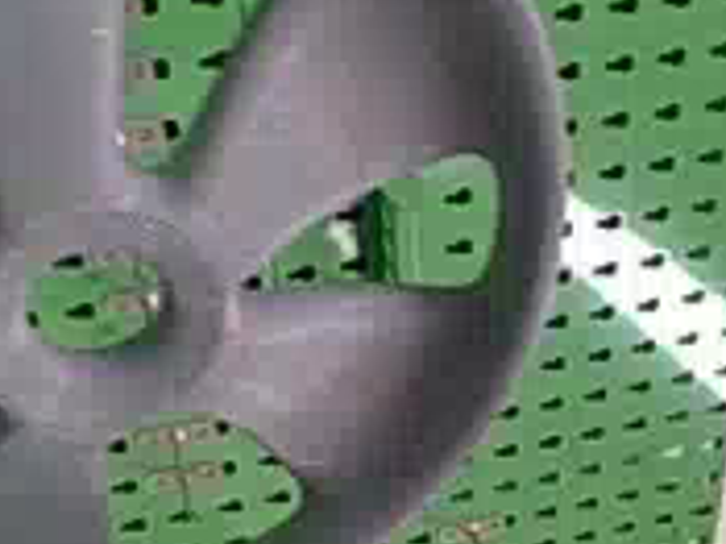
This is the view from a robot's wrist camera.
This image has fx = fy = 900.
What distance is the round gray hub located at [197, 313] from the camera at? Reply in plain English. Somewhere near 24.6 centimeters.
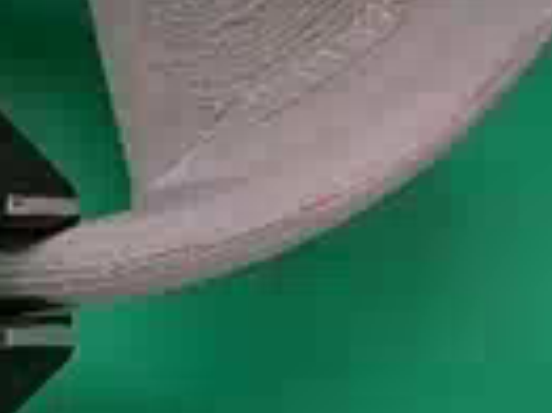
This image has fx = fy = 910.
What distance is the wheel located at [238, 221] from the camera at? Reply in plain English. Somewhere near 15.4 centimeters.
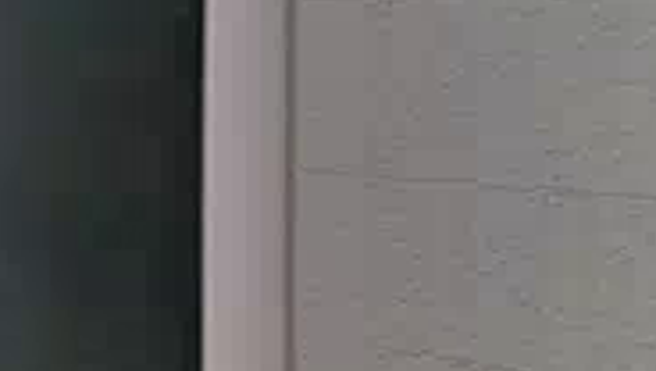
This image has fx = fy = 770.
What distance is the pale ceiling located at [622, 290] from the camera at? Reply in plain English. Somewhere near 107.6 centimeters.
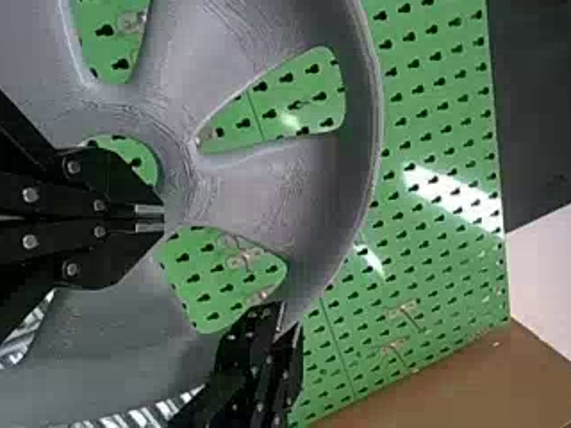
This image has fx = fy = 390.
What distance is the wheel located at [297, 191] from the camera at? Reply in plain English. Somewhere near 24.4 centimeters.
